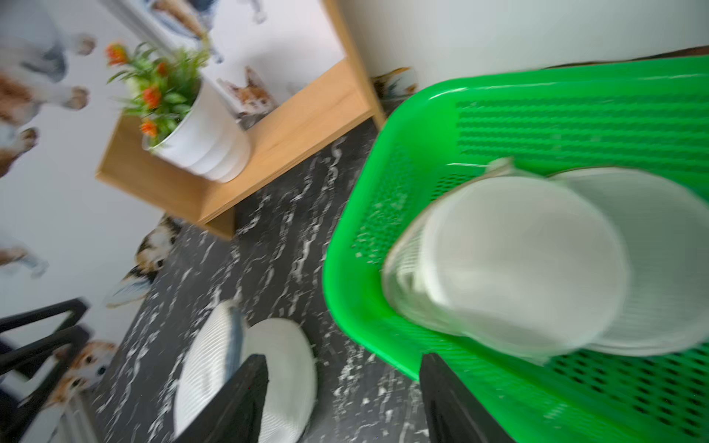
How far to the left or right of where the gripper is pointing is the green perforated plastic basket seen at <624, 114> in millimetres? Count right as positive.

235

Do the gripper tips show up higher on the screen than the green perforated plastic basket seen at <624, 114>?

no

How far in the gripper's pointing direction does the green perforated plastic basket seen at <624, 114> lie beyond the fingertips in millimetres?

166

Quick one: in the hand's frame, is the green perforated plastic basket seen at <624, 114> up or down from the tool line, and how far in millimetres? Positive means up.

72

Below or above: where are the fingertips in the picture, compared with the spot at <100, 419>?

above

